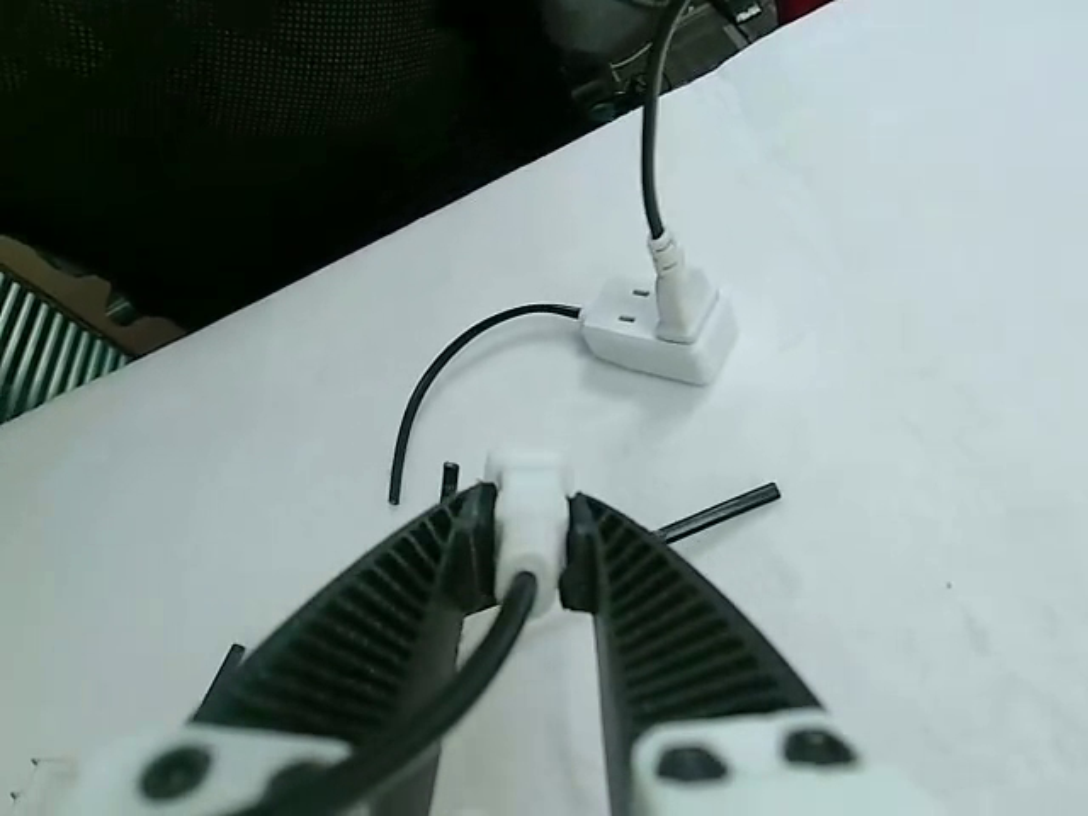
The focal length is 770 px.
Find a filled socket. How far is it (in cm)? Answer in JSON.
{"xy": [655, 345], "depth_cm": 25.6}
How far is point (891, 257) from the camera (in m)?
0.257
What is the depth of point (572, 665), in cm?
23.1
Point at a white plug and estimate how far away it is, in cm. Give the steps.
Position in the image: (529, 481)
Edge pixels: (495, 534), (565, 534)
Apparent size = 565 - 495 = 70 px
True size: about 1.2 cm
Distance = focal length * true size / apparent size = 770 * 1.2 / 70 = 13.2 cm
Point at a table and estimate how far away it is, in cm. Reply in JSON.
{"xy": [918, 563], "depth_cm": 20.5}
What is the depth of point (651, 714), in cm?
8.4
